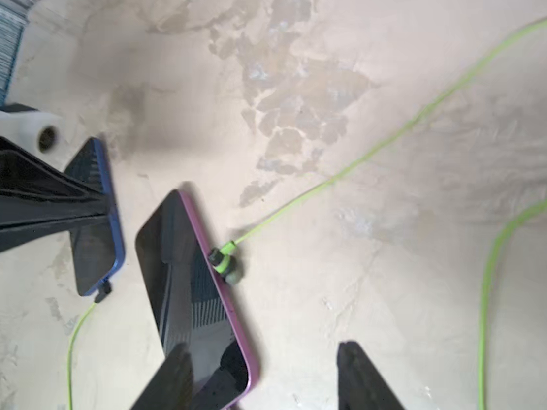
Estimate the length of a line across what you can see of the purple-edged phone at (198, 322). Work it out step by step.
Actual size ≈ 14.9 cm
Endpoints: (157, 208), (228, 406)
Size in pixels = sqrt((228 - 157)^2 + (406 - 208)^2) = 210 px
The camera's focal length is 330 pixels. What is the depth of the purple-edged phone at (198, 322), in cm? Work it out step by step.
Depth = focal length * actual size / size in pixels = 330 * 14.9 / 210 = 23.4 cm
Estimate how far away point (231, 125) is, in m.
0.27
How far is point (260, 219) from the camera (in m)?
0.23
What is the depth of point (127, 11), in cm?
40.3
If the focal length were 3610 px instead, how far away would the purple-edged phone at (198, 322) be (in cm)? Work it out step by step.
Depth = focal length * actual size / size in pixels = 3610 * 14.9 / 210 = 256.1 cm
